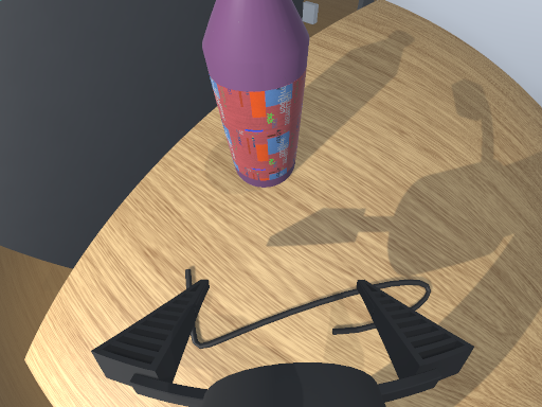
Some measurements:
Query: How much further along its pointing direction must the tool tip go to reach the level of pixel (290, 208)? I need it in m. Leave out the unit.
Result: 0.085
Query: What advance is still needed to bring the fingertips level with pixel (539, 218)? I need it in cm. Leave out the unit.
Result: 6.8
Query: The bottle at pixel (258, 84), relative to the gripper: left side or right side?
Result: left
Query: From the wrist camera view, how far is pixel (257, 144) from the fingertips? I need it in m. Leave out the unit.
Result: 0.104
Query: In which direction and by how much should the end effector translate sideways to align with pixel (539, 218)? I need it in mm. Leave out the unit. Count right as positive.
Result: 442
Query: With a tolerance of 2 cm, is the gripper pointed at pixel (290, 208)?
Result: no
